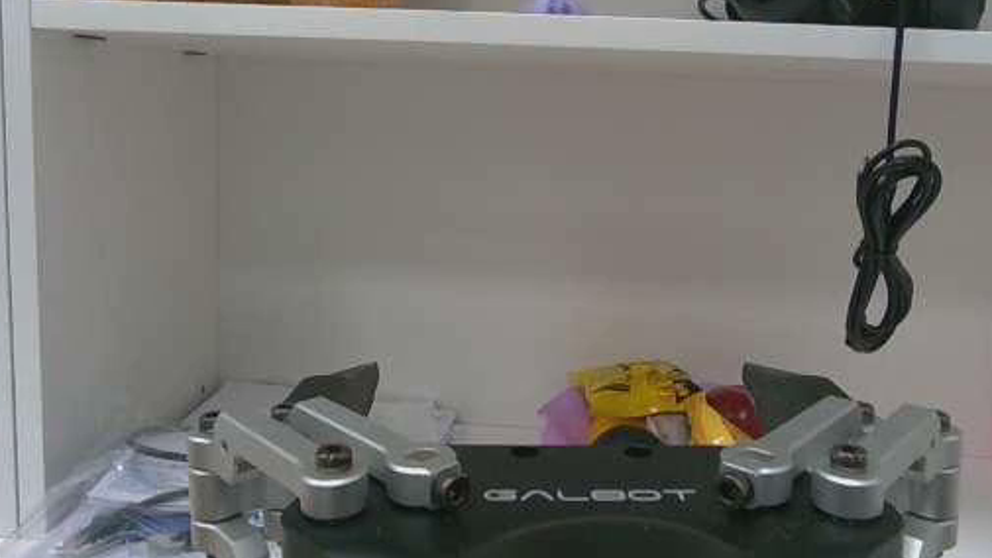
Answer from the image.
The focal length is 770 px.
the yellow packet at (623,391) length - 85 mm
